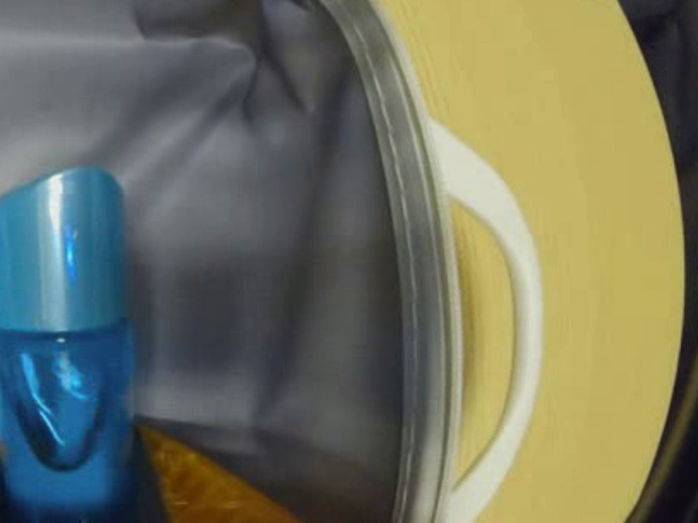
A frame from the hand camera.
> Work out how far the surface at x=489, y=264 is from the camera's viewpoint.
27.4 cm
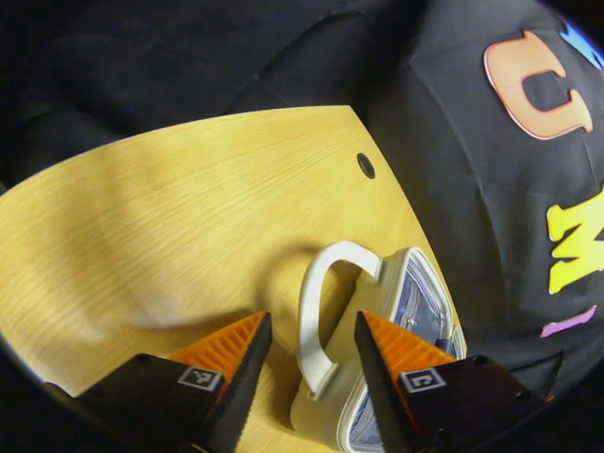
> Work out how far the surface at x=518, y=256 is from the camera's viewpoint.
40.3 cm
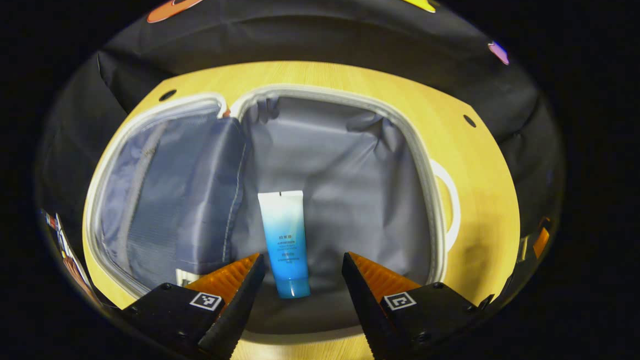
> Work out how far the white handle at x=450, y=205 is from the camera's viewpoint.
22.3 cm
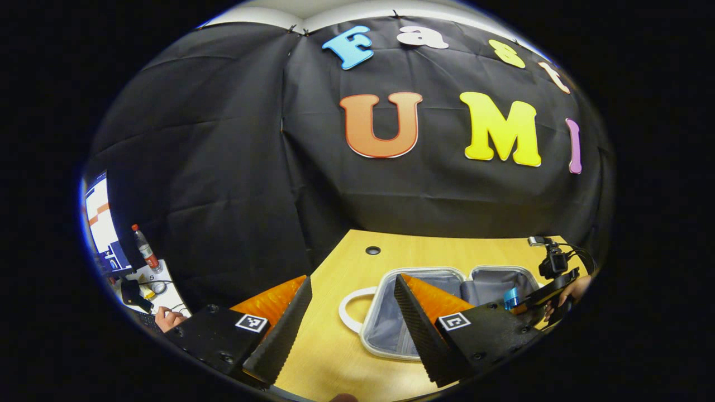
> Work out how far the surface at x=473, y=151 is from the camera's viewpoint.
49.1 cm
